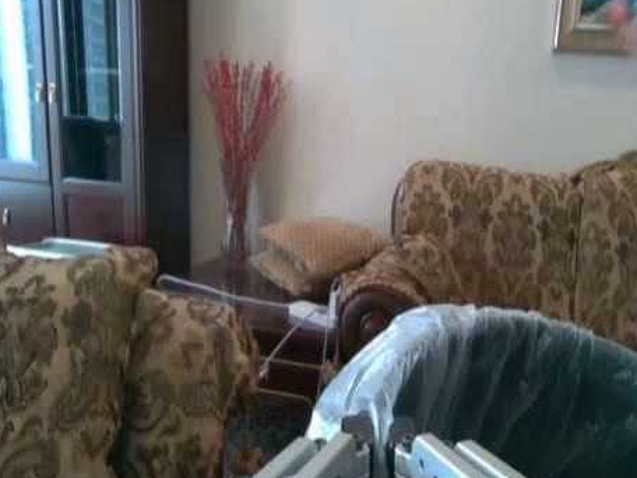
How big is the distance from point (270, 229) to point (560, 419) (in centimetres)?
176.2

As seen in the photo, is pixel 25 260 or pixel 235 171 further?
pixel 235 171

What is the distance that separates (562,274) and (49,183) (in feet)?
7.608

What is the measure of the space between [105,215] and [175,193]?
336 millimetres

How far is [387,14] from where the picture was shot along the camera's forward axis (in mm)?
2178

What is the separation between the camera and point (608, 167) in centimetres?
190.9

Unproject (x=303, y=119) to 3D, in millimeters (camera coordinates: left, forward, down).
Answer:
(69, 2321, -450)

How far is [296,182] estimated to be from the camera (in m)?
2.356

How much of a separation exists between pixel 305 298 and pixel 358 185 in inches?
26.32

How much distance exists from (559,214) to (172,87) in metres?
1.834

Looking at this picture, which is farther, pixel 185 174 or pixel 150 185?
pixel 185 174

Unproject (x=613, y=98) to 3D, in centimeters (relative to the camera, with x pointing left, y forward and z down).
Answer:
(-132.8, 195.6, -47.5)

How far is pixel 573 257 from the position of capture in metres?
1.770

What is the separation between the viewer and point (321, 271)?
173.4 centimetres

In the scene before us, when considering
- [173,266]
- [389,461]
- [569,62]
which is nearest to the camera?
[389,461]

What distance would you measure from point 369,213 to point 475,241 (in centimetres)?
59.3

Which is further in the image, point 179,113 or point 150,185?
point 179,113

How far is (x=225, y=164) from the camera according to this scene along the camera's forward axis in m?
2.213

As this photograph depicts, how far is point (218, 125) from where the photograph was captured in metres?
2.201

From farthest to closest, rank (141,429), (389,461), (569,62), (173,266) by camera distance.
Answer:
(173,266), (569,62), (141,429), (389,461)

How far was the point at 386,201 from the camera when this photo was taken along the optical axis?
7.350ft

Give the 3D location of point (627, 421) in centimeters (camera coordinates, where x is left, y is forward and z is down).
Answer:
(-17.4, 23.7, 7.7)

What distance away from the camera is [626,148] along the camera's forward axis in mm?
1956
